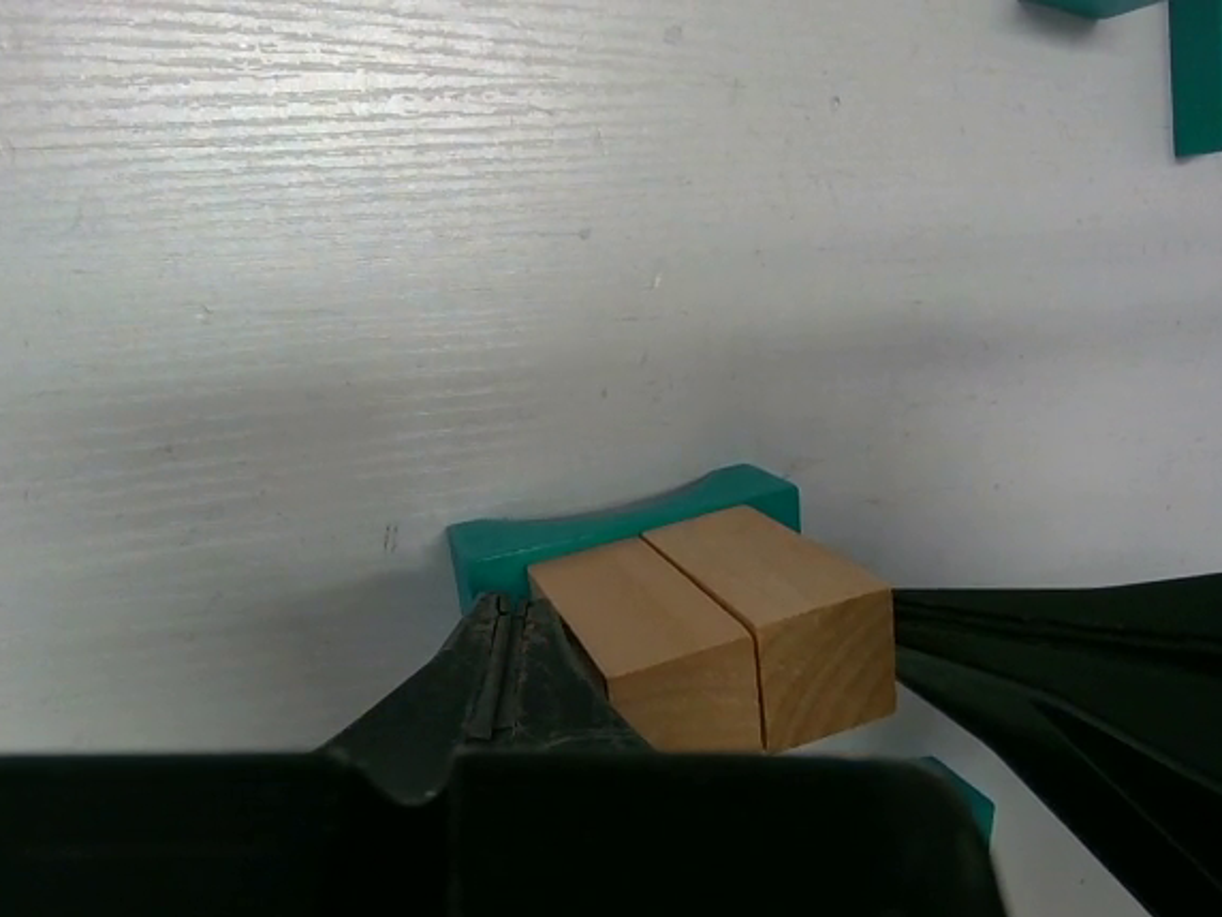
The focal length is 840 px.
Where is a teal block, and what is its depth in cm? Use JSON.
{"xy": [492, 550], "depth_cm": 17.1}
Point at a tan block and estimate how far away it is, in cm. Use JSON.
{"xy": [815, 610], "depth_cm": 13.2}
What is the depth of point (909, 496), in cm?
22.0
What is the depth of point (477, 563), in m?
0.17
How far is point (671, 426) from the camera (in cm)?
19.6
